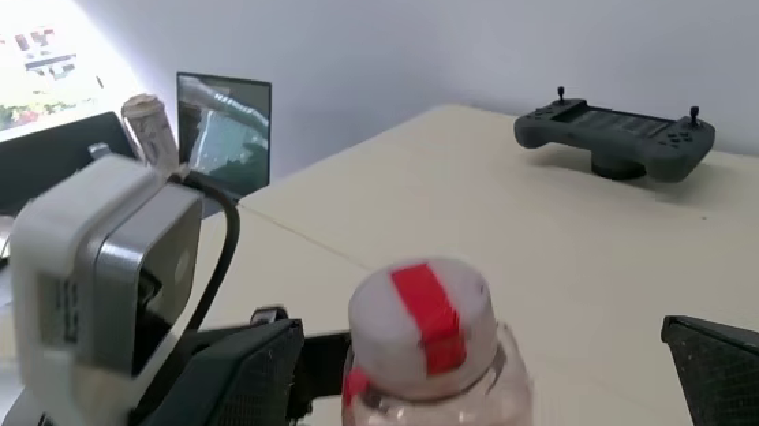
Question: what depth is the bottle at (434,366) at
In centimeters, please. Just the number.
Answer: 12.3

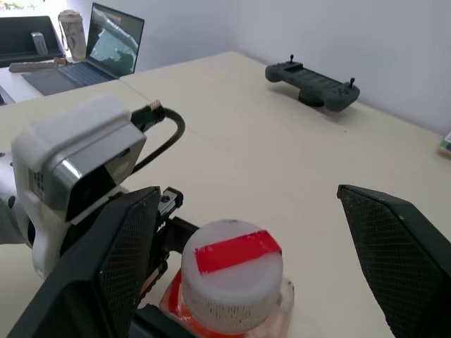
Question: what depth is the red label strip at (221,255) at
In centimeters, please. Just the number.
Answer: 11.3

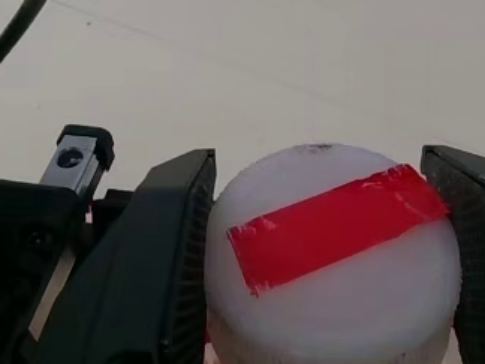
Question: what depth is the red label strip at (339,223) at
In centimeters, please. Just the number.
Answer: 8.3

